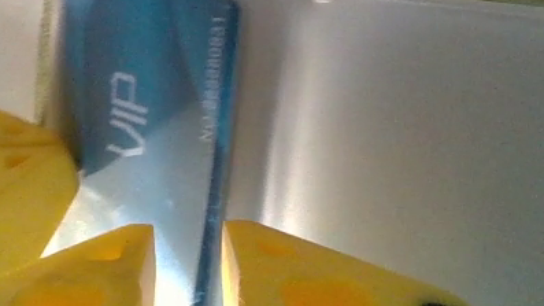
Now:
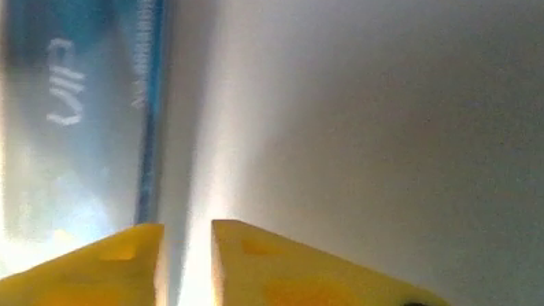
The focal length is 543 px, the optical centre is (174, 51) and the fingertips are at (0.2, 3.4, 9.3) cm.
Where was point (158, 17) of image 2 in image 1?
[228, 56]
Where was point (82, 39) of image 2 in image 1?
[147, 74]
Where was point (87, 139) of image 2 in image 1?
[149, 171]
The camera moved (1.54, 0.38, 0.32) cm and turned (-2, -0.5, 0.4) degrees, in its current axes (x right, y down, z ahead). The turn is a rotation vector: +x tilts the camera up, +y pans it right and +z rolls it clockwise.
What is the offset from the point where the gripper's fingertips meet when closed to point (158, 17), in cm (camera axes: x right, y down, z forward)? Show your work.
In image 1: (228, 56)
Lens distortion: small
Without the rotation = (228, 56) rotated by (2, 0.5, -0.4) degrees = (233, 37)
Parallax in x = 233 - 158 = 75 px
Pixels from centre = 233 - 174 = 59 px
Depth = (focal length * move right - pixels from centre * move ahead) / parallax = (543 * 1.54 - 59 * 0.32) / 75 = (836.22 - 18.88) / 75 = 817.34 / 75 = 10.9 cm
Right of the camera = (x - centre x) * depth / focal length = (158 - 174) * 10.9 / 543 = -0.3 cm
Down from the camera = (y - centre y) * depth / focal length = (17 - 51) * 10.9 / 543 = -0.7 cm
Offset = (right, down, depth) - fingertips = (-0.3, -0.7, 10.9) - (0.2, 3.4, 9.3) = (-0.5, -4.1, 1.6) cm
Between the fingers? no
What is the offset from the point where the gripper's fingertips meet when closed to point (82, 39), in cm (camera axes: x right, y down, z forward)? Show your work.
In image 1: (147, 74)
Lens distortion: small
Without the rotation = (147, 74) rotated by (2, 0.5, -0.4) degrees = (152, 55)
Parallax in x = 152 - 82 = 70 px
Pixels from centre = 152 - 174 = -22 px
Depth = (focal length * move right - pixels from centre * move ahead) / parallax = (543 * 1.54 - (-22) * 0.32) / 70 = (836.22 - (-7.04)) / 70 = 843.26 / 70 = 12.0 cm
Right of the camera = (x - centre x) * depth / focal length = (82 - 174) * 12.0 / 543 = -2.0 cm
Down from the camera = (y - centre y) * depth / focal length = (39 - 51) * 12.0 / 543 = -0.3 cm
Offset = (right, down, depth) - fingertips = (-2.0, -0.3, 12.0) - (0.2, 3.4, 9.3) = (-2.2, -3.7, 2.7) cm
Between the fingers? no
